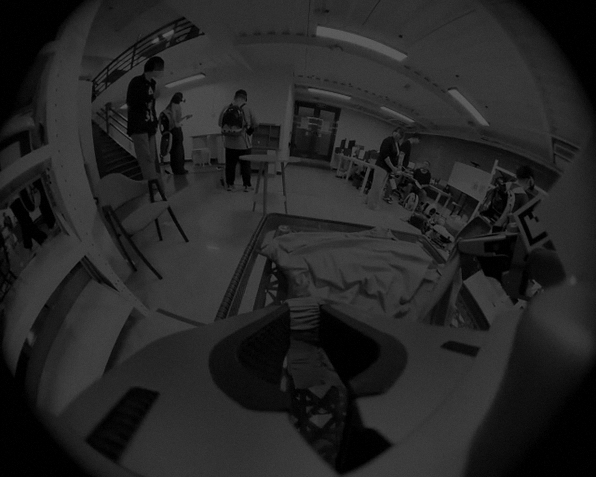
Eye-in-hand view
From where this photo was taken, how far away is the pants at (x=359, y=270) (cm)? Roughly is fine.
approx. 27 centimeters
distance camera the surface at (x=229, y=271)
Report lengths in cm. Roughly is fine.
approx. 100 centimeters
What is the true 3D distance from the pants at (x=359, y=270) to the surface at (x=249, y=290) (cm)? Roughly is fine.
approx. 22 centimeters
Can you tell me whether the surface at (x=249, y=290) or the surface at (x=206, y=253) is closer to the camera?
the surface at (x=249, y=290)
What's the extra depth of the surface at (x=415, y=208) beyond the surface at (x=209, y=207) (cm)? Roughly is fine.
approx. 123 centimeters
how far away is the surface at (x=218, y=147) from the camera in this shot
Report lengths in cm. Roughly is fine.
approx. 281 centimeters
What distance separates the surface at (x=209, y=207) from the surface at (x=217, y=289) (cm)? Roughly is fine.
approx. 133 centimeters
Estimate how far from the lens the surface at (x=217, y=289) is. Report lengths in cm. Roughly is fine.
approx. 86 centimeters
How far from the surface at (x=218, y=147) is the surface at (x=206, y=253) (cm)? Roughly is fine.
approx. 316 centimeters
